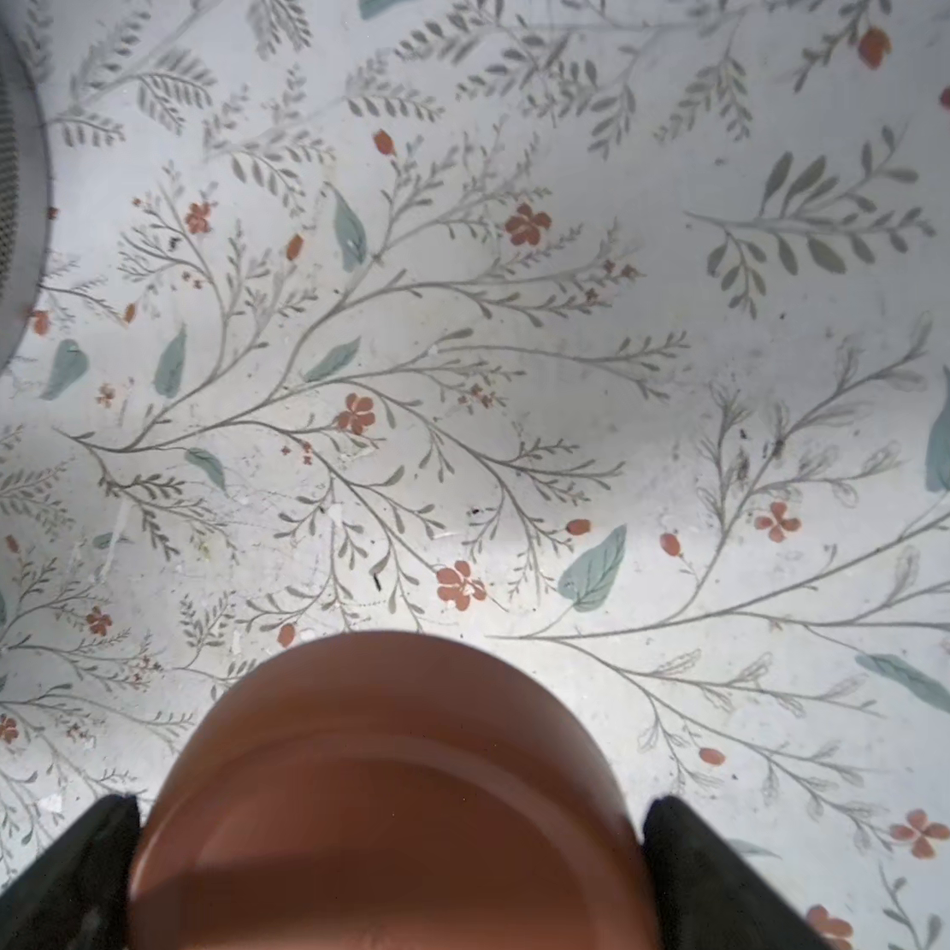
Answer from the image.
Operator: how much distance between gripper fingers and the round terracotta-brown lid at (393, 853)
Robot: 0.7 in
